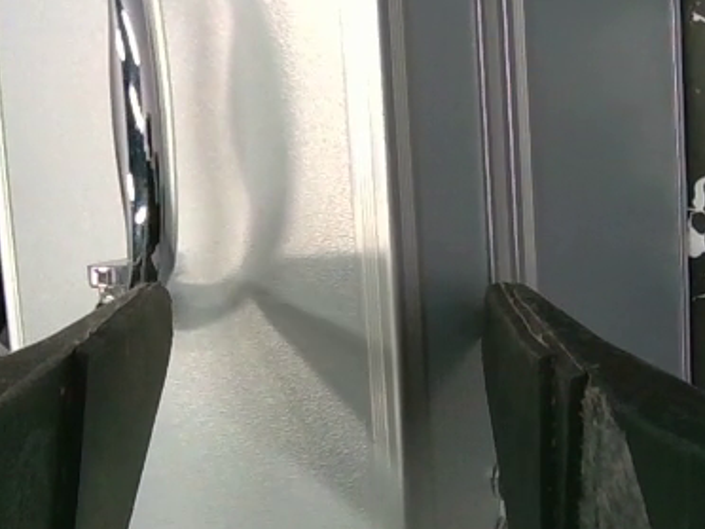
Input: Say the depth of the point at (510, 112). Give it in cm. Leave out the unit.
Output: 15.2
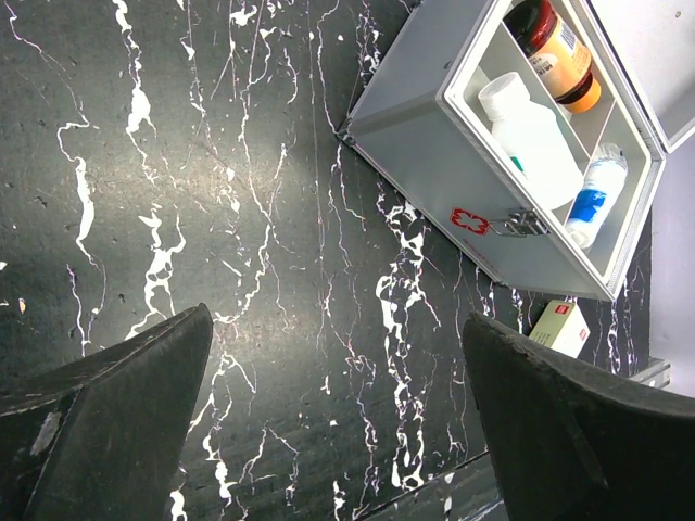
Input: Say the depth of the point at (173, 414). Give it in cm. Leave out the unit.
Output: 11.7
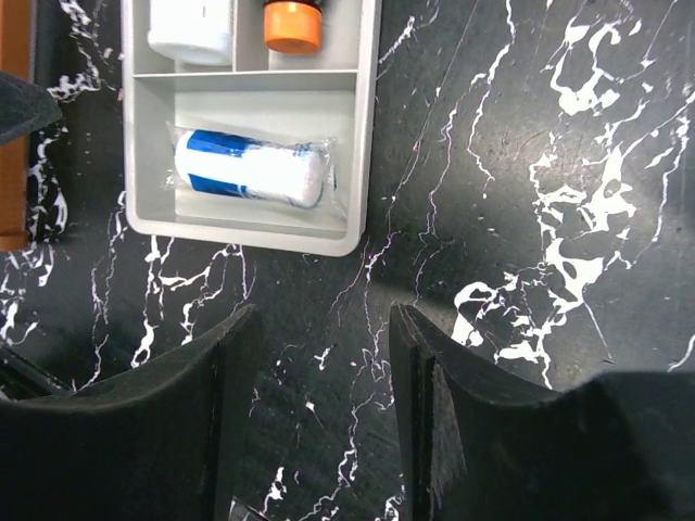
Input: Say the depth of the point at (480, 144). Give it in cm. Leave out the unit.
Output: 21.7
